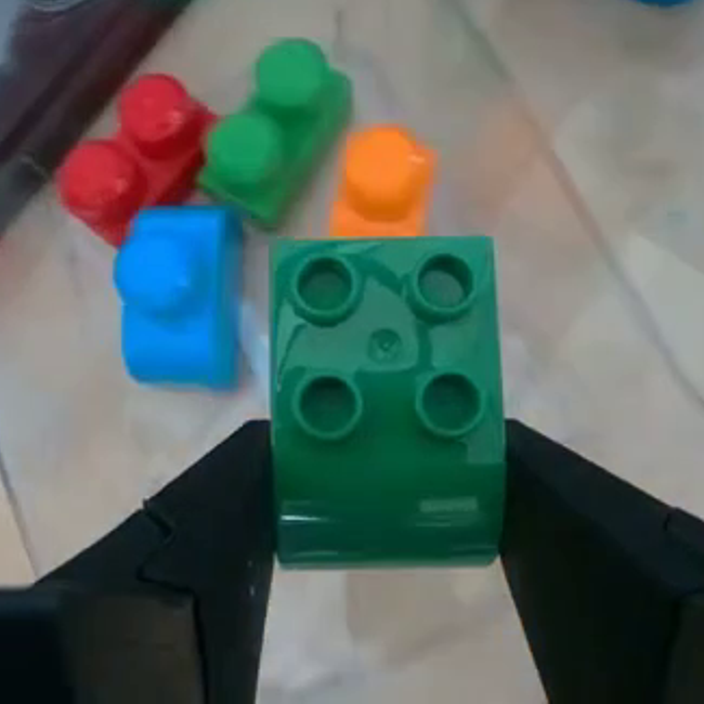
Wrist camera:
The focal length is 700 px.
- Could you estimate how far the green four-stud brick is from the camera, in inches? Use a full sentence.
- The distance from the camera to the green four-stud brick is 3.7 inches.
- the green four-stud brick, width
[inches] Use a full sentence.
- Measured across, the green four-stud brick comes to 1.2 inches.
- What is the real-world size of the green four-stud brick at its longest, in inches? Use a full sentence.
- At its longest, the green four-stud brick measures roughly 1.7 inches.
